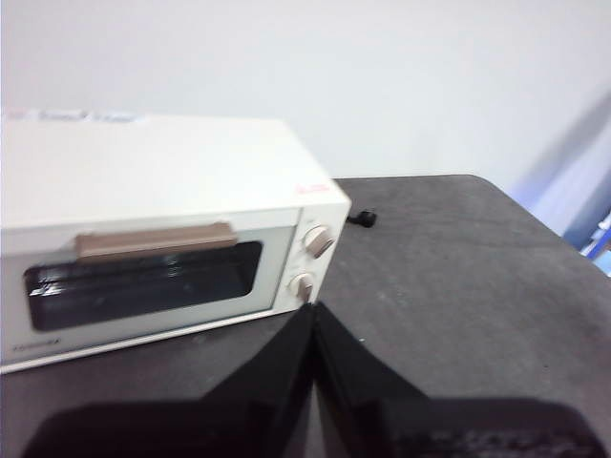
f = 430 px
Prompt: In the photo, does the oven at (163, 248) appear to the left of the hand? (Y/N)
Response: Y

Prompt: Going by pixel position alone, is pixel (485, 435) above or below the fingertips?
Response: below

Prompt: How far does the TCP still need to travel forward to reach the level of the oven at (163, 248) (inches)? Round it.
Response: 10 inches

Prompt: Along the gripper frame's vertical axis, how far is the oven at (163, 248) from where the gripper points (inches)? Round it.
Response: down 3 inches

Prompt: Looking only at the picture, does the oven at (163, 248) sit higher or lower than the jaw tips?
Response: higher

